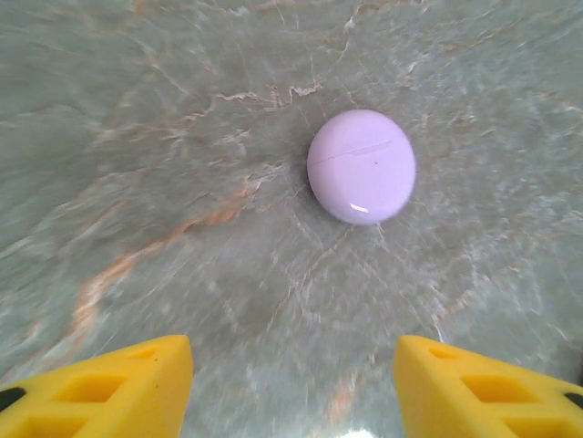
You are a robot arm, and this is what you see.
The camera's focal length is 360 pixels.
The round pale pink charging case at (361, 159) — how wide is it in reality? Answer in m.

The width across the round pale pink charging case at (361, 159) works out to 0.047 meters.

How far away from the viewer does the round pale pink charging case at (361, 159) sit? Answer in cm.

The depth of the round pale pink charging case at (361, 159) is 14.8 centimeters.

